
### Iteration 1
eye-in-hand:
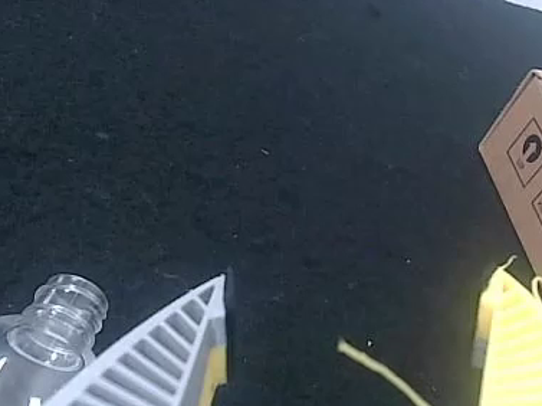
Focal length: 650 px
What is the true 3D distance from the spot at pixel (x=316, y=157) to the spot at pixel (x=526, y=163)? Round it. 10 cm

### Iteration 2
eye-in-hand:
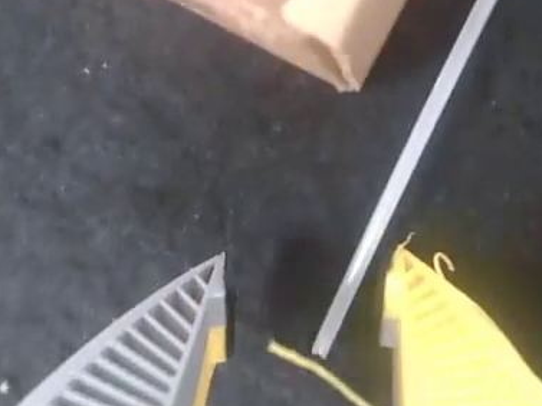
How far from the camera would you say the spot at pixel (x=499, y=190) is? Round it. 14 cm
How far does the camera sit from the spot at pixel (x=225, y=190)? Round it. 15 cm

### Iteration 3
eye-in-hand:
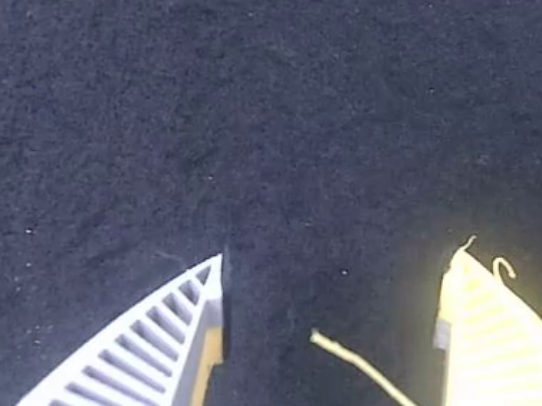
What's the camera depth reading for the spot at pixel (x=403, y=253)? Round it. 19 cm
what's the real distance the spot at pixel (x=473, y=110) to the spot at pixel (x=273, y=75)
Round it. 7 cm
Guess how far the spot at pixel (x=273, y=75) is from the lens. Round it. 22 cm
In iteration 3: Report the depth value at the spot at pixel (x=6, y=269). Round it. 18 cm
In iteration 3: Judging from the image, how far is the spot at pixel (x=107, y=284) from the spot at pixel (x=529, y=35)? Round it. 17 cm
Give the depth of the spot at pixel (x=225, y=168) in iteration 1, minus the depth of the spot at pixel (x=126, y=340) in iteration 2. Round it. 20 cm
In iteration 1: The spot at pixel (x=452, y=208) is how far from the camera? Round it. 33 cm
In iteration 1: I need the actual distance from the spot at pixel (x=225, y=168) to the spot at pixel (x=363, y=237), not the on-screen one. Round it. 7 cm
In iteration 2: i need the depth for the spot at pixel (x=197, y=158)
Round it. 15 cm
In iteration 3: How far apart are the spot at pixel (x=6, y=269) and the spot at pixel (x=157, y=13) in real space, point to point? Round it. 10 cm
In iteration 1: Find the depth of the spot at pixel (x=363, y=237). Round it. 30 cm
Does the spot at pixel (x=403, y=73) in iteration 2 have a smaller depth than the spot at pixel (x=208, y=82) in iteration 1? Yes
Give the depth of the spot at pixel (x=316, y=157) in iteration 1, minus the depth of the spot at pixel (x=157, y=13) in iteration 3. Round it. 9 cm
